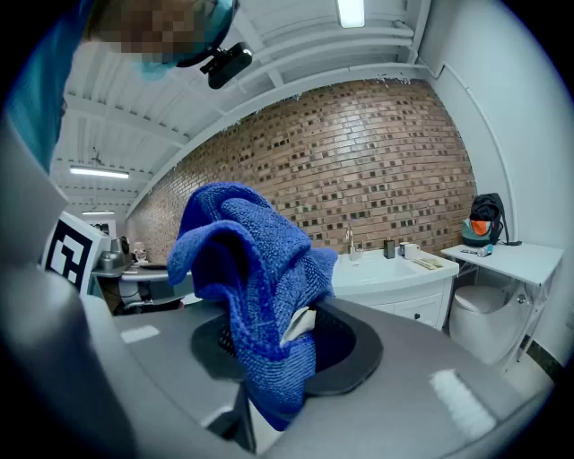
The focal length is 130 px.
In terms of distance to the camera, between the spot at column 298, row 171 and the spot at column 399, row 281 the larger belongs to the spot at column 298, row 171.
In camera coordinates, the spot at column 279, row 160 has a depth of 4ft.
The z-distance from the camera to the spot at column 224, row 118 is 4ft.
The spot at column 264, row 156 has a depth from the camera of 4ft.
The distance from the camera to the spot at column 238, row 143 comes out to 4ft.
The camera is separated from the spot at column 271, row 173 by 4ft.
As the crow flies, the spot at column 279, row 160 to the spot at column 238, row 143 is 2ft.
